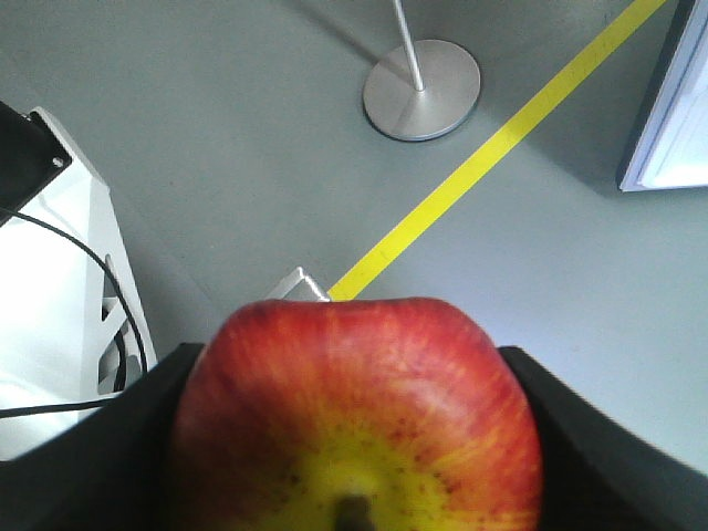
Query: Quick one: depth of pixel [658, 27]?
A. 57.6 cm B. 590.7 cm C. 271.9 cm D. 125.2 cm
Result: D
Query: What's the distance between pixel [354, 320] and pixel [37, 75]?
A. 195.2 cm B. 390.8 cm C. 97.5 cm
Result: A
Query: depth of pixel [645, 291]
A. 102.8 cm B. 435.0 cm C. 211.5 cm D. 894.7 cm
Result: A
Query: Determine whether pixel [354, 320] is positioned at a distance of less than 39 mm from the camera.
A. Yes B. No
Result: B
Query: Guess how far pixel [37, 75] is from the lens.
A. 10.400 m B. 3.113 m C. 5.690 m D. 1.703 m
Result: D
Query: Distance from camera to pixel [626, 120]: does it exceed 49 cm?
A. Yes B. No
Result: A
